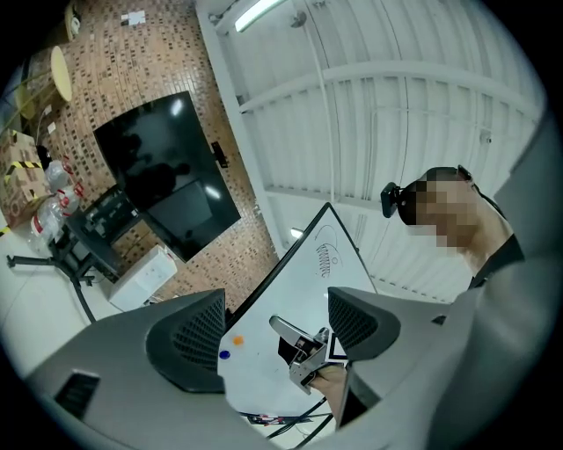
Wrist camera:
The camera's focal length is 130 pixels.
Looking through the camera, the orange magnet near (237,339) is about 11.0 inches away.
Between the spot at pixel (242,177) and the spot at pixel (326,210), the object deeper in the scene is the spot at pixel (242,177).
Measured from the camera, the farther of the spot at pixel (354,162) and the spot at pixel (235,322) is the spot at pixel (354,162).
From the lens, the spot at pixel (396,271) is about 74.2 inches away.
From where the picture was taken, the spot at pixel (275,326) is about 9.5 inches away.
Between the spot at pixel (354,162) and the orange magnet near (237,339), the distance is 73.0 inches.
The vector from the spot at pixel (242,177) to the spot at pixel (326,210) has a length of 72.4 inches.
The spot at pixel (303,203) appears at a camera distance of 92.4 inches.
